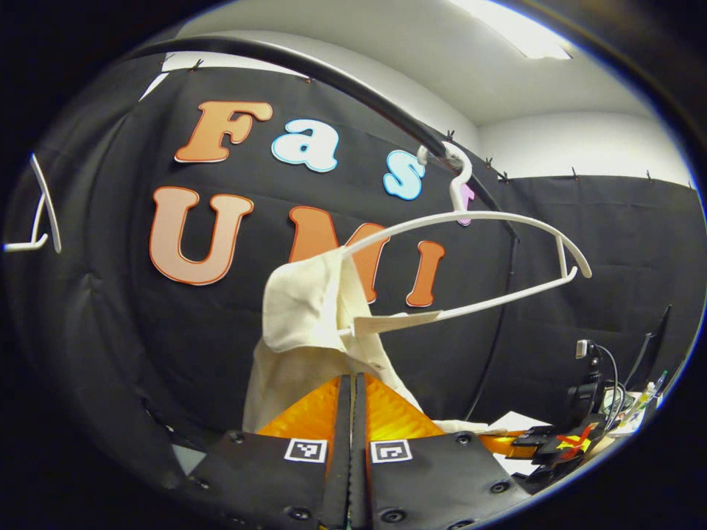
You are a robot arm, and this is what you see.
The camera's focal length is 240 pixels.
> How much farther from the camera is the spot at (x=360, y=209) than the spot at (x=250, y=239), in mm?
141 mm behind.
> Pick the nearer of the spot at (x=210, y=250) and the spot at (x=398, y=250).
Looks like the spot at (x=210, y=250).
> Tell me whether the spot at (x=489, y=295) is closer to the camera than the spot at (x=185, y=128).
No.
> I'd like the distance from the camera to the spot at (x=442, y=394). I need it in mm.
Roughly 972 mm.
